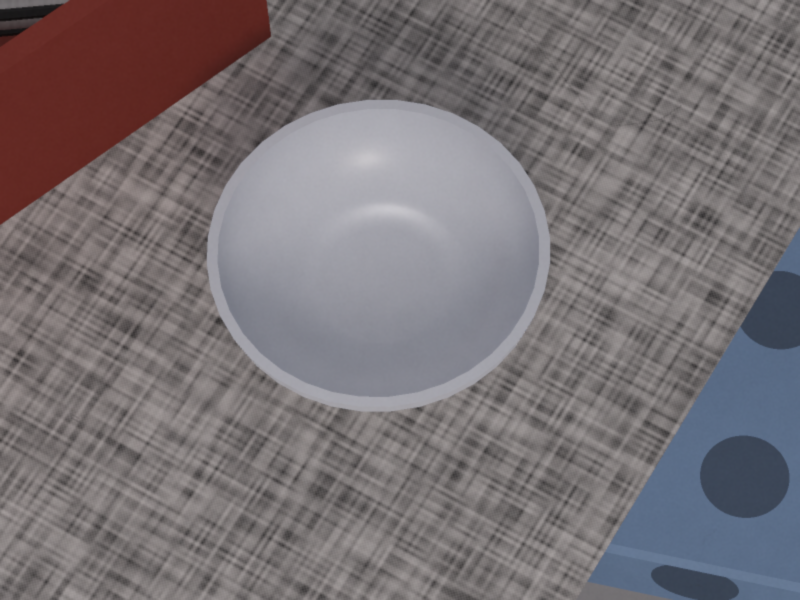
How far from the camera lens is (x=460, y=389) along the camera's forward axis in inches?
36.60

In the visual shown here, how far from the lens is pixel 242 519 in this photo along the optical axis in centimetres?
94.0

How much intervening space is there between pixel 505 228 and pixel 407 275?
1.23 inches

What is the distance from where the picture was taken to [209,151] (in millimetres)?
991

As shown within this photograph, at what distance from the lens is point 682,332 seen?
96.1 cm

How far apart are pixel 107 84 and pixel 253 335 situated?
3.33 inches

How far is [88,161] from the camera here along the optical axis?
989 millimetres

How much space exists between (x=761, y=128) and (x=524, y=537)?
0.147 metres

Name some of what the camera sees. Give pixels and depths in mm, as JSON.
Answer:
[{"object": "bowl", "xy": [378, 255], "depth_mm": 970}]

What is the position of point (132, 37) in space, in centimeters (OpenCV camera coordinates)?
(-7.6, -7.4, 95.2)

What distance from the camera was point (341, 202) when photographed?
38.43 inches

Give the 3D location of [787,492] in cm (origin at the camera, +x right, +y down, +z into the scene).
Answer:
(10.8, 5.4, 93.9)

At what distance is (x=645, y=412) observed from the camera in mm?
950

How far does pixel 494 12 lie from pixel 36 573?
0.723 ft

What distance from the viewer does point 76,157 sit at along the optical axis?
98.3cm

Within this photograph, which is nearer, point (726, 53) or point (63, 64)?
point (63, 64)
